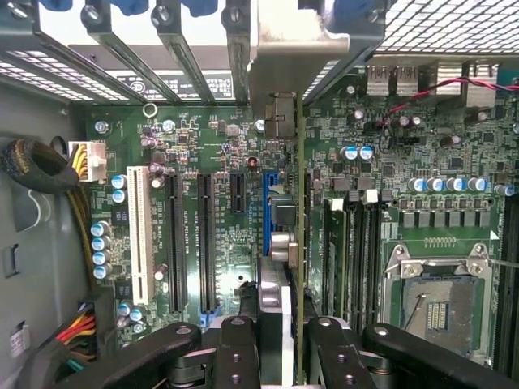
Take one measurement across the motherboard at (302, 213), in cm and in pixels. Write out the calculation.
Actual size ≈ 27.3 cm
Endpoints: (91, 202), (502, 224)
Size in the image = √((502 - 91)² + (224 - 202)²) = 412 px
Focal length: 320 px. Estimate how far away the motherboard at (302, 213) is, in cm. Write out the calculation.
Depth = focal length × actual size / size in the image = 320 × 27.3 / 412 = 21.2 cm
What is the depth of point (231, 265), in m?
0.210
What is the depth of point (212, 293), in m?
0.210
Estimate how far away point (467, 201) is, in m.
0.212
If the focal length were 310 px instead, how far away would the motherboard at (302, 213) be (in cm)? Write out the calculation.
Depth = focal length × actual size / size in the image = 310 × 27.3 / 412 = 20.5 cm
